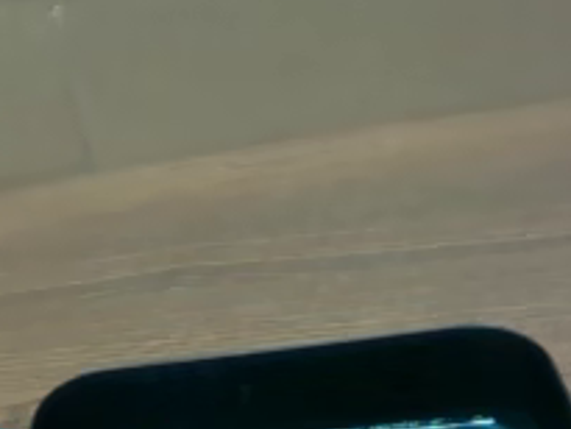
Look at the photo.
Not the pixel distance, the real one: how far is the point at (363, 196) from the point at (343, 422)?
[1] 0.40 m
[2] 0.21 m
2
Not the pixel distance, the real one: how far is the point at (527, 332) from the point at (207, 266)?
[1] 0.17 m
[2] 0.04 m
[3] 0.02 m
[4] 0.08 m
1
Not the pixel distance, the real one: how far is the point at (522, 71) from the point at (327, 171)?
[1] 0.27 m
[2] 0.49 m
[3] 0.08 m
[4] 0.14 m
4
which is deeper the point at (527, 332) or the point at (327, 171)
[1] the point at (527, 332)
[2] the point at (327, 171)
2
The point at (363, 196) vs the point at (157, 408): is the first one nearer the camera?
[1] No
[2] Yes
1
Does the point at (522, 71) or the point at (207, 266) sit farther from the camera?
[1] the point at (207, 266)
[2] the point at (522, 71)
2
